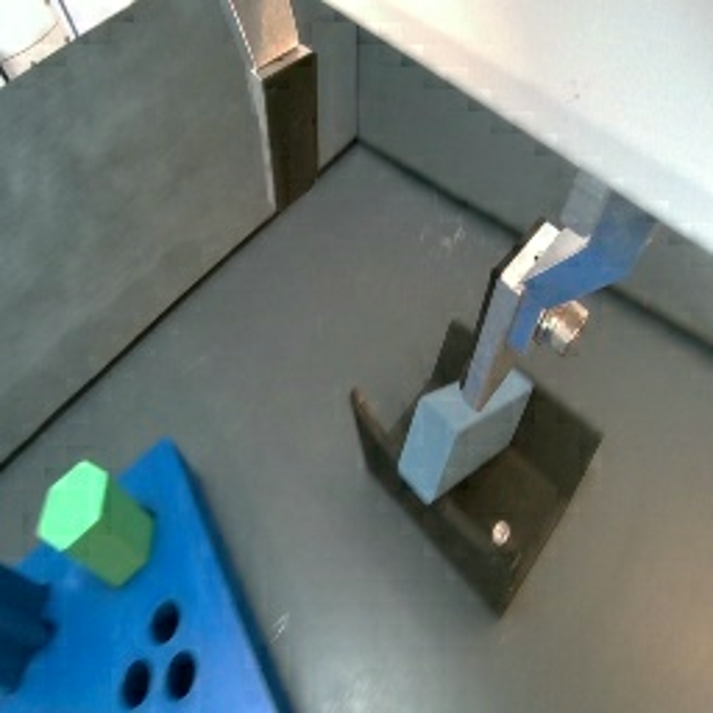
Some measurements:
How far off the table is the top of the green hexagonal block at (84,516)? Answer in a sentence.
The top of the green hexagonal block at (84,516) is 10.0 cm above the table.
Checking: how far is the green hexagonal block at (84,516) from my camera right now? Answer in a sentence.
The image puts the green hexagonal block at (84,516) at a depth of 23.8 cm.
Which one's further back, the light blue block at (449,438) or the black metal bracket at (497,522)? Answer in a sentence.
Between the black metal bracket at (497,522) and the light blue block at (449,438), the one that lies farther from the camera is the black metal bracket.
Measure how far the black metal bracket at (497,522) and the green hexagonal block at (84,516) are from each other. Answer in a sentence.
Measured in 3D, the distance from the black metal bracket at (497,522) to the green hexagonal block at (84,516) is 25.0 cm.
